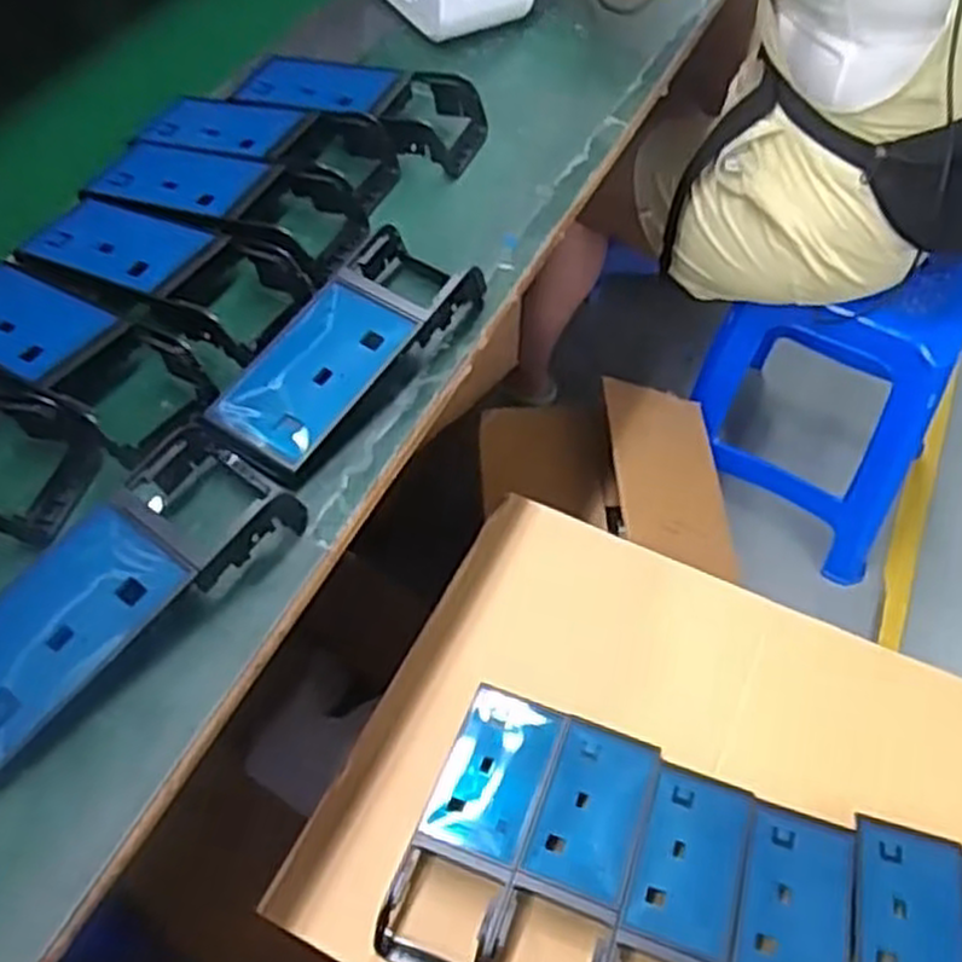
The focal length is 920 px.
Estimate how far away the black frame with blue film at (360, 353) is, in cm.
61.0
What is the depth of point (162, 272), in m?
0.624
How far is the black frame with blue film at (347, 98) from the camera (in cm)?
78.1
